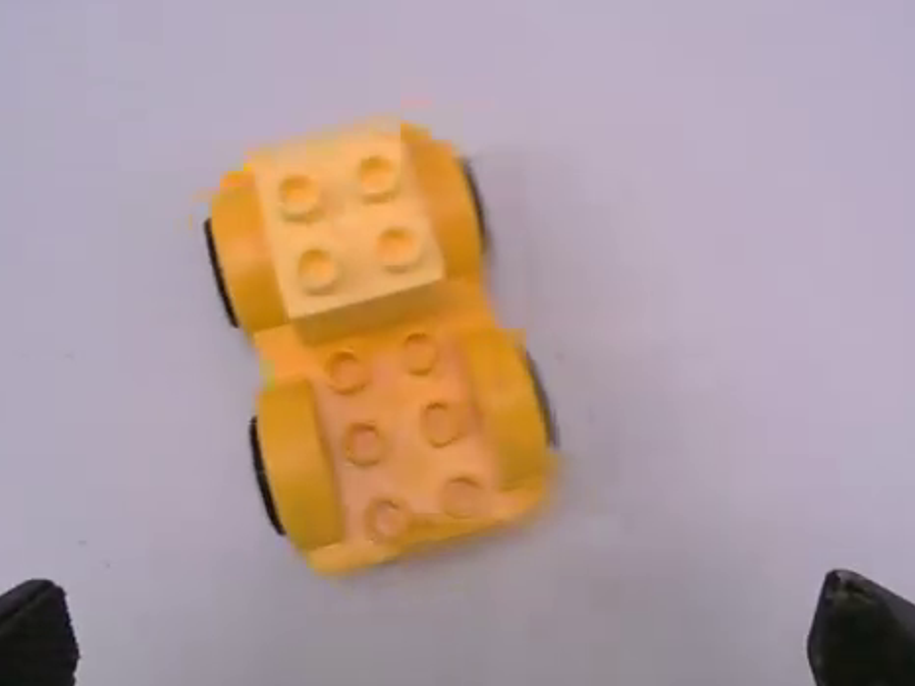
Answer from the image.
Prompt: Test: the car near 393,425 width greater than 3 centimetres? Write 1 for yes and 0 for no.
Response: 1

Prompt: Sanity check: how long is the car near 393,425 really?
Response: 8.8 centimetres

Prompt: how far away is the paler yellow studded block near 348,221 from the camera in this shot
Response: 15.3 centimetres

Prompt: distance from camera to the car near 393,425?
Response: 15.9 centimetres

